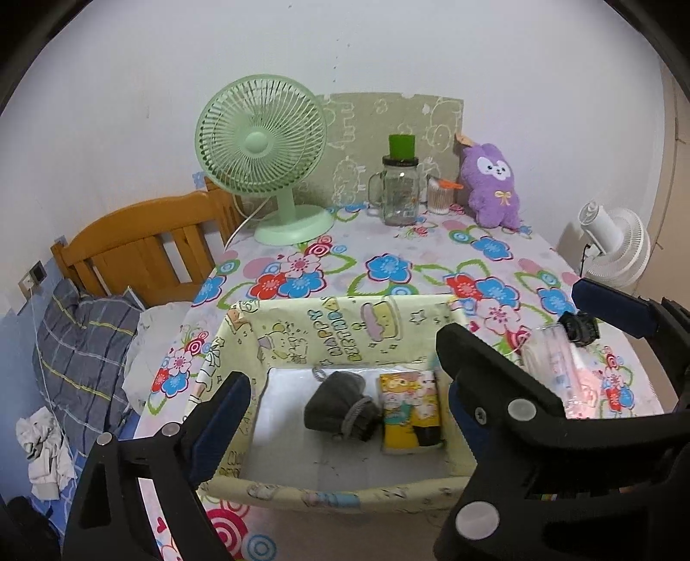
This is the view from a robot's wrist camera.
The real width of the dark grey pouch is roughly 5.9cm.
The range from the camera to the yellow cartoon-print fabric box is 23.0cm.
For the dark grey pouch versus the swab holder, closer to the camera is the dark grey pouch.
